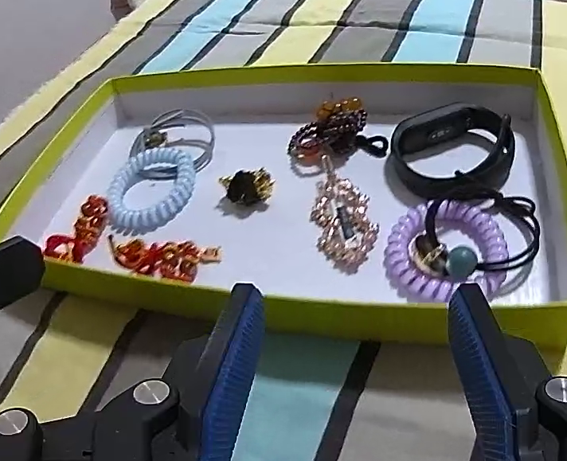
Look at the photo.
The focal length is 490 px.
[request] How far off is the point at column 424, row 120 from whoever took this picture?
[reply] about 23.7 cm
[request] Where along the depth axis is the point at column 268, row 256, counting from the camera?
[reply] about 22.3 cm
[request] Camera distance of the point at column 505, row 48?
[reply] about 30.5 cm
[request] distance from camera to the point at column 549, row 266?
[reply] about 18.6 cm
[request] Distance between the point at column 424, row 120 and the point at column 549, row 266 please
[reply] about 9.7 cm
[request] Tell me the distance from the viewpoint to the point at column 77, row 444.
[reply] about 7.6 cm
